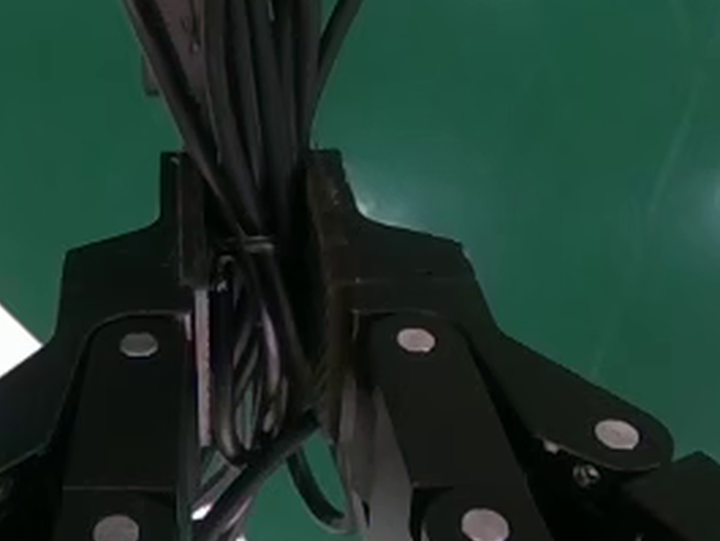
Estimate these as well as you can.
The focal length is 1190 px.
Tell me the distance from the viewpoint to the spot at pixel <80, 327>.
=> 11.9 centimeters, roughly.
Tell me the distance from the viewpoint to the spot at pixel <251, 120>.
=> 15.1 centimeters, roughly.
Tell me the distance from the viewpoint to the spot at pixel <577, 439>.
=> 10.7 centimeters, roughly.
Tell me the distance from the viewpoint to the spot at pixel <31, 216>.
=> 54.8 centimeters, roughly.
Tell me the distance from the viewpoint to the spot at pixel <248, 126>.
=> 15.1 centimeters, roughly.
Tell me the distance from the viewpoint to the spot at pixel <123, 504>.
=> 9.2 centimeters, roughly.
